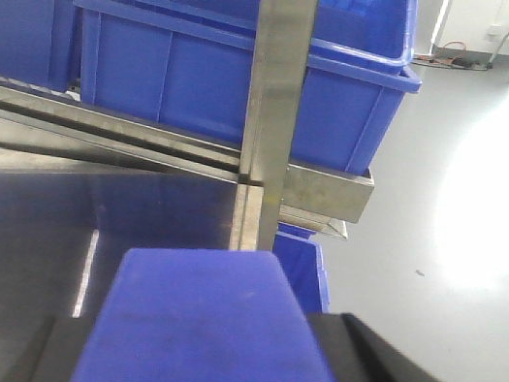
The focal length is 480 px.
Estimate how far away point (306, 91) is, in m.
0.652
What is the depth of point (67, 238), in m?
0.518
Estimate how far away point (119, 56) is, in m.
0.676
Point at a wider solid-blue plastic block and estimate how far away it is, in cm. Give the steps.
Position in the image: (202, 368)
Edges: (81, 357), (322, 357)
Size in the image = 322 - 81 = 241 px
True size ≈ 3.9 cm
Depth = focal length * true size / size in the image = 480 * 3.9 / 241 = 7.8 cm
